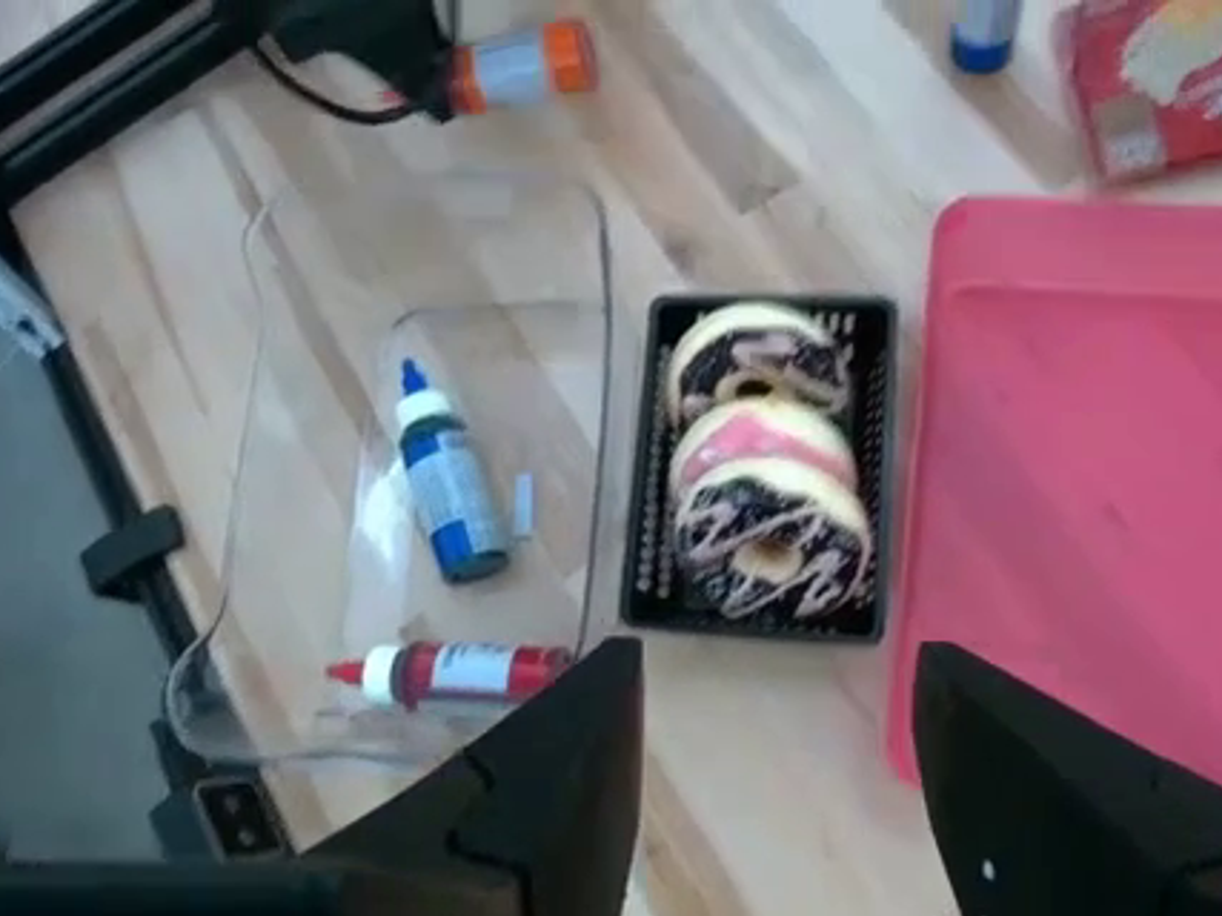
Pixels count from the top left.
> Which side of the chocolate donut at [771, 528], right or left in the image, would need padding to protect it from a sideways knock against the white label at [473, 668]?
Left.
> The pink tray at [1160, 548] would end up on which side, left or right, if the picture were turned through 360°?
Right.
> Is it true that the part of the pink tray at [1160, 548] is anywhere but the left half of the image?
Yes.
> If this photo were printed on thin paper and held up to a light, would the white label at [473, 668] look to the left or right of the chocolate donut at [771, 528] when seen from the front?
Left.
